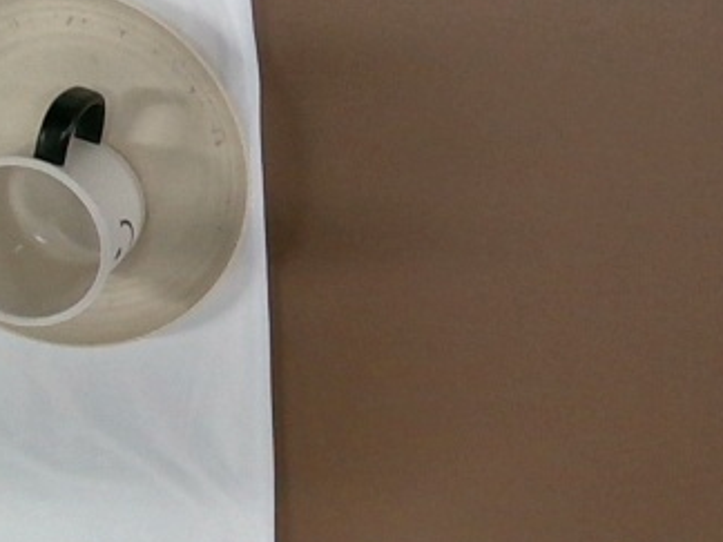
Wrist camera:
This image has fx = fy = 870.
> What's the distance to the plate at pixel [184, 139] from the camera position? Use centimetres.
The camera is 54.4 centimetres from the plate at pixel [184, 139].
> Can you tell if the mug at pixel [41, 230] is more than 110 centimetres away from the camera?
No.
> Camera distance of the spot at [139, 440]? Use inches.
24.4 inches, roughly.
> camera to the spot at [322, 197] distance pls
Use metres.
Maybe 0.560 metres.
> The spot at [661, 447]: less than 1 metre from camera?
Yes.
